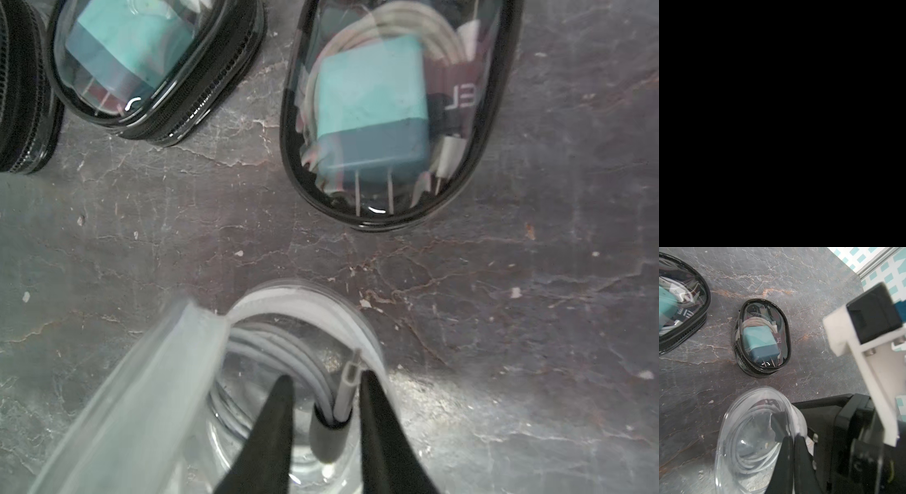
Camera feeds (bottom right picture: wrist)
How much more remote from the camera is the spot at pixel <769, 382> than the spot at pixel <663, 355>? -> Approx. 6.2 cm
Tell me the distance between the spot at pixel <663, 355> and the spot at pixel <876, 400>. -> Approx. 20.3 cm
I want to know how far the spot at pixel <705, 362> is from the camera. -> Approx. 17.7 cm
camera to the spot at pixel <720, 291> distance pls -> Approx. 21.1 cm
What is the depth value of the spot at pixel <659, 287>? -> Approx. 14.1 cm
